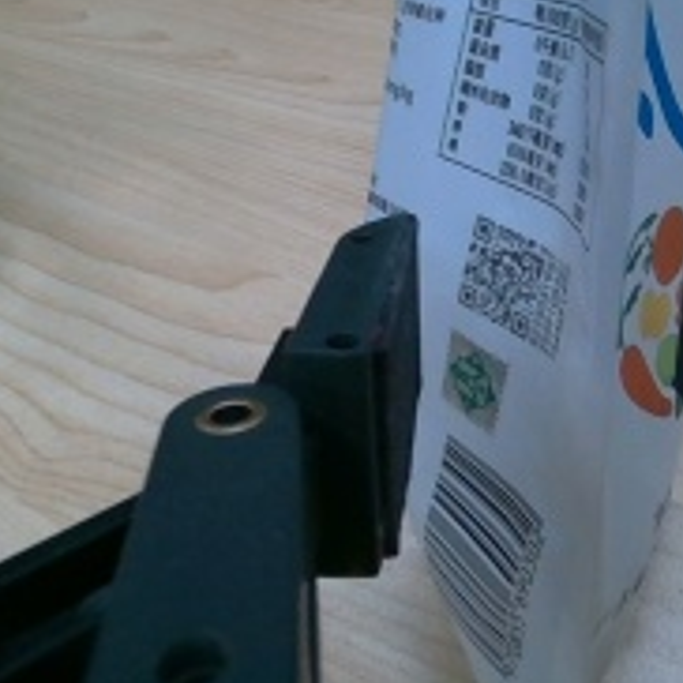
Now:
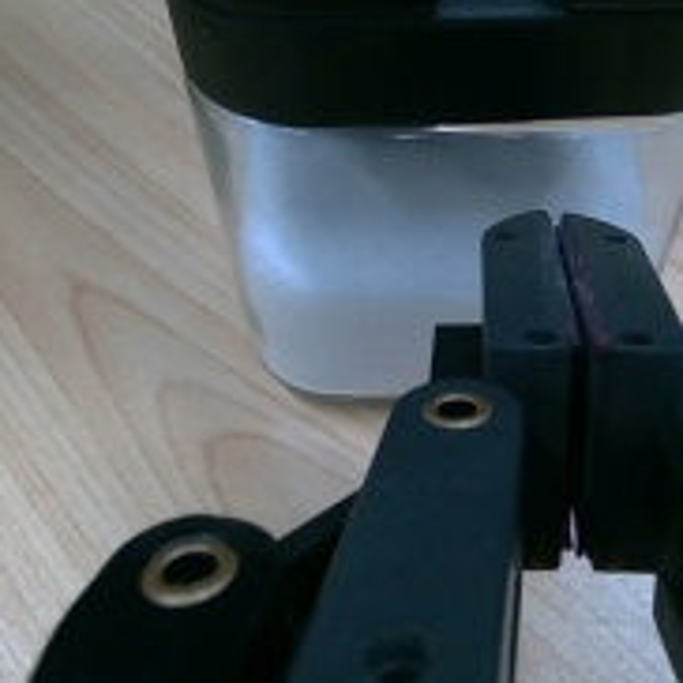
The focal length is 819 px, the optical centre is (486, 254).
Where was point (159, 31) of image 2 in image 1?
out of view
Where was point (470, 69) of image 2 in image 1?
out of view
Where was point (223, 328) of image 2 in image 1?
out of view
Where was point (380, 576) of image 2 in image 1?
on the gripper
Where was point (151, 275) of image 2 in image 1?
out of view
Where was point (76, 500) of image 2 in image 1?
out of view
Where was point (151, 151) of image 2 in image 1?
out of view
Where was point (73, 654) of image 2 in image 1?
on the gripper
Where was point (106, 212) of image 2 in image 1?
out of view
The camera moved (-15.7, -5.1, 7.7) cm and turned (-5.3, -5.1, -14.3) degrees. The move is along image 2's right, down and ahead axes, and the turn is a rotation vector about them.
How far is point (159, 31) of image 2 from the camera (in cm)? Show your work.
Same point in image 1: out of view, so can't triangulate
Depth by eye ≈ 21.7 cm
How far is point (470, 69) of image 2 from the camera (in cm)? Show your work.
Same point in image 1: out of view, so can't triangulate
Depth by eye ≈ 9.0 cm
